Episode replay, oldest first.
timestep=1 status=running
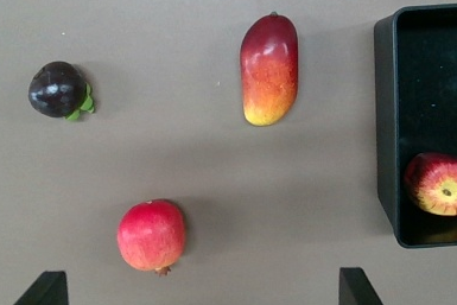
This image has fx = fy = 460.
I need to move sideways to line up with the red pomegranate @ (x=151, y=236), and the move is 8 cm left.
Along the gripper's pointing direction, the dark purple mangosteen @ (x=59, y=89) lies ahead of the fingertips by 33 cm.
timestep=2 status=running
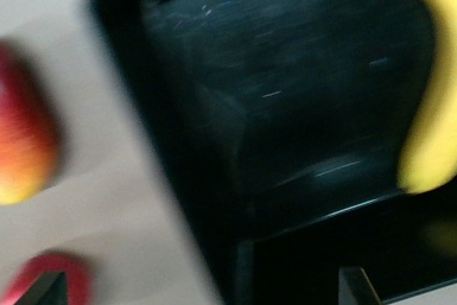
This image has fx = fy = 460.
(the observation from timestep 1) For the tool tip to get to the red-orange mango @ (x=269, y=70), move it 5 cm right, 7 cm up and 32 cm forward.
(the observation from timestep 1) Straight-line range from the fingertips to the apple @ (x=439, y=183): 40 cm.
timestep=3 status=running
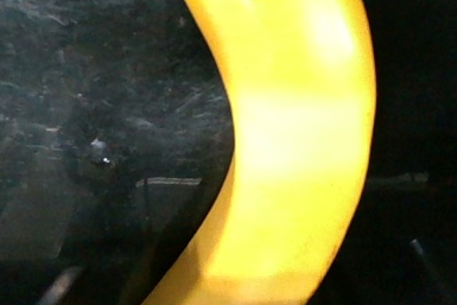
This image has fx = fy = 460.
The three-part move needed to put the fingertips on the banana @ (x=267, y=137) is 2 cm right, 6 cm up and 5 cm back.
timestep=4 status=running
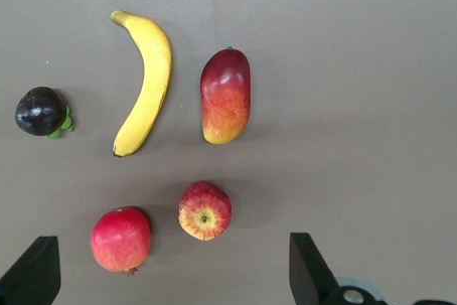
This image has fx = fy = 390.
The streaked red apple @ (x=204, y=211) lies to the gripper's right.
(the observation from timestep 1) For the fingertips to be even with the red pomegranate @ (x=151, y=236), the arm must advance 33 cm.
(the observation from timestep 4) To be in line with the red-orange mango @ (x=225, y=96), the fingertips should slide 4 cm right.
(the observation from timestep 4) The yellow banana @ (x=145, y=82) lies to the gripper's left.
